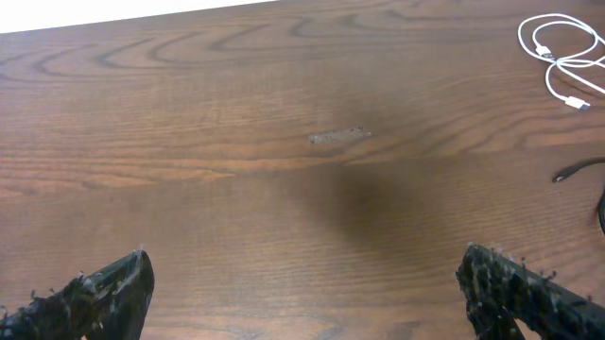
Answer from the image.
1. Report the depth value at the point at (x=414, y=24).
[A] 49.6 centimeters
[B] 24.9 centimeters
A
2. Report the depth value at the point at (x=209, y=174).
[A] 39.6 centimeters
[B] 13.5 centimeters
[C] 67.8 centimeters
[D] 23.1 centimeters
A
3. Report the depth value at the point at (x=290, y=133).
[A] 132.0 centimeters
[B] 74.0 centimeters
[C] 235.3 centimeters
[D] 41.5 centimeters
D
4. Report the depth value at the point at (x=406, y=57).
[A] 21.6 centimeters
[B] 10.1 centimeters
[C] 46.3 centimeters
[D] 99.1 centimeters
C
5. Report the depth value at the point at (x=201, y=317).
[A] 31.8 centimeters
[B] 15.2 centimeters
A
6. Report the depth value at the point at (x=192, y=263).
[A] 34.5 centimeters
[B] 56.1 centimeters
A
